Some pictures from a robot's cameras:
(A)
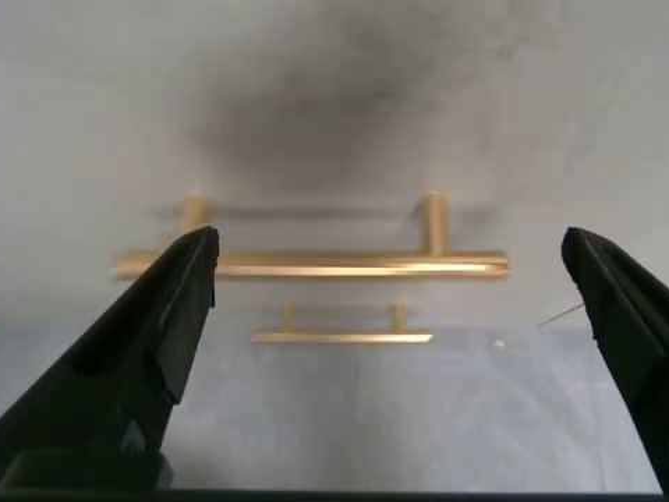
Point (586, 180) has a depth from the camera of 18.7 centimetres.
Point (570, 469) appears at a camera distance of 52.0 centimetres.
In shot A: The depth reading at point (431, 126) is 15.6 centimetres.
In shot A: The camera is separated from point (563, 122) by 15.0 centimetres.
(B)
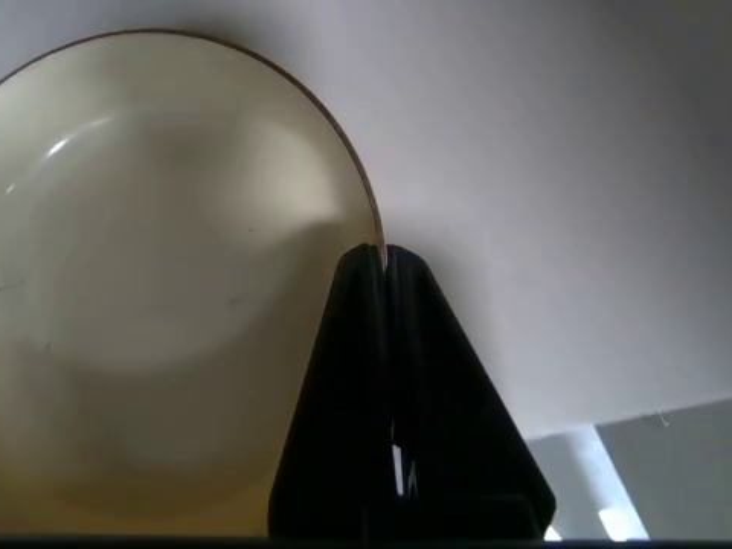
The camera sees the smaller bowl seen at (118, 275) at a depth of 16.0 centimetres.
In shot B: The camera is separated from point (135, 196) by 16.0 centimetres.
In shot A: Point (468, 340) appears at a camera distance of 58.3 centimetres.
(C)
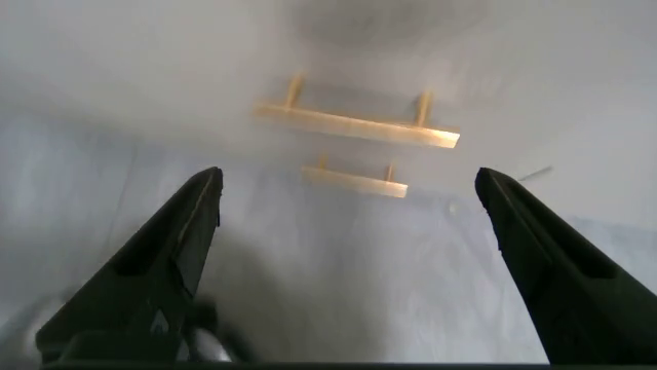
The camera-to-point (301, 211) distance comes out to 67.5 centimetres.
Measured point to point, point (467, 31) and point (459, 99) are 7.9 centimetres apart.
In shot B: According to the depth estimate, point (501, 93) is 17.2 centimetres from the camera.
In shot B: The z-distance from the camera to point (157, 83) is 15.0 centimetres.
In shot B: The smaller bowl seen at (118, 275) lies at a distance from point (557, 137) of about 15.3 centimetres.
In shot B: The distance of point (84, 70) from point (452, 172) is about 12.0 centimetres.
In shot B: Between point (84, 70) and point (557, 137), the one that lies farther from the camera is point (557, 137).
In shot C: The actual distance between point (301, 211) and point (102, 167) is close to 45.7 centimetres.
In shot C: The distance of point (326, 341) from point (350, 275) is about 13.1 centimetres.
